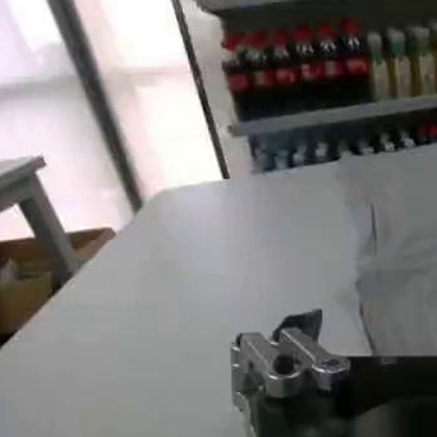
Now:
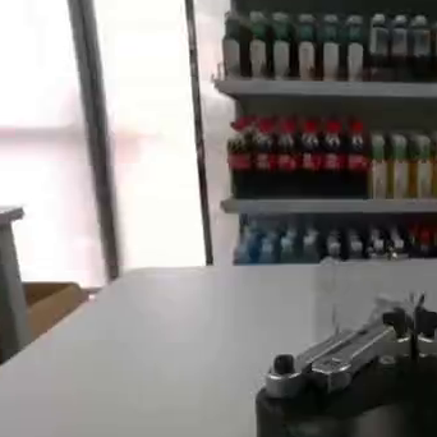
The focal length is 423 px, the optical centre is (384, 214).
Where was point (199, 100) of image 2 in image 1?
[185, 23]
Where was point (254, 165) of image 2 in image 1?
[253, 84]
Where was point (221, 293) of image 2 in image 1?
[252, 195]
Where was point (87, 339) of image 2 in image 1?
[143, 245]
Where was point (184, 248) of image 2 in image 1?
[201, 181]
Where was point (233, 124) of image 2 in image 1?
[223, 44]
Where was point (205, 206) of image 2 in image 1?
[213, 134]
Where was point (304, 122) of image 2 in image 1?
[296, 31]
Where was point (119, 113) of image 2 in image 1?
[104, 52]
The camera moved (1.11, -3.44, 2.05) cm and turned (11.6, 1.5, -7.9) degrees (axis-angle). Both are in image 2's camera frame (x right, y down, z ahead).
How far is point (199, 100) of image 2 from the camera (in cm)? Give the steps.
In image 1: (185, 23)
Lens distortion: small
With the camera's turn undone = (185, 23) rotated by (-11.6, -1.5, 7.9) degrees = (207, 93)
Disparity in x = 207 - 199 = 8 px, too small to triangulate
Depth ≈ 113.3 cm
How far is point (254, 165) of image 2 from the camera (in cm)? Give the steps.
In image 1: (253, 84)
Lens distortion: small
With the camera's turn undone = (253, 84) rotated by (-11.6, -1.5, 7.9) degrees = (260, 156)
Disparity in y = 156 - 165 = -9 px, too small to triangulate
Depth ≈ 129.4 cm
